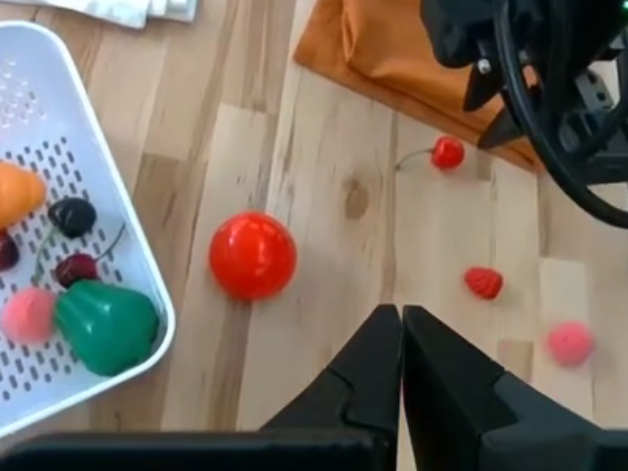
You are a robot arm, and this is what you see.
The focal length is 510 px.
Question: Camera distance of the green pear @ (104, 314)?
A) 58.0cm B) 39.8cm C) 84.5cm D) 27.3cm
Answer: D)

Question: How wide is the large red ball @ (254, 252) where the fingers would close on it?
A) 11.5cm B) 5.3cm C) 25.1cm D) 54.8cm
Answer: B)

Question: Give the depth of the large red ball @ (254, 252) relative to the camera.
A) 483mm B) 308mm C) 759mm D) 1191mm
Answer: B)

